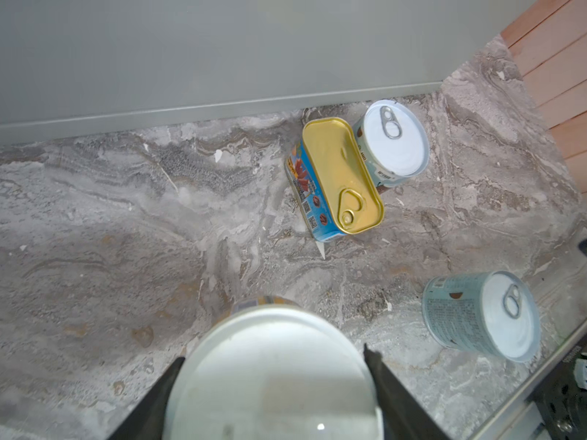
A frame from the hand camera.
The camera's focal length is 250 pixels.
Estimate the camera's range to the gold tin at pixel <342, 175>. Tell me briefly.
Looks like 8.9 inches.
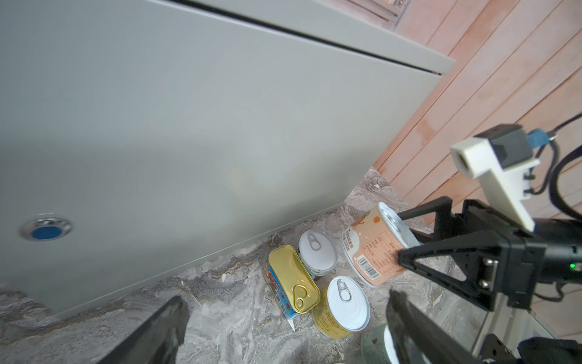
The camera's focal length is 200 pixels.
Estimate the camera's range to the point at <103, 264>. Tell me briefly.
Looks like 8.7 inches.
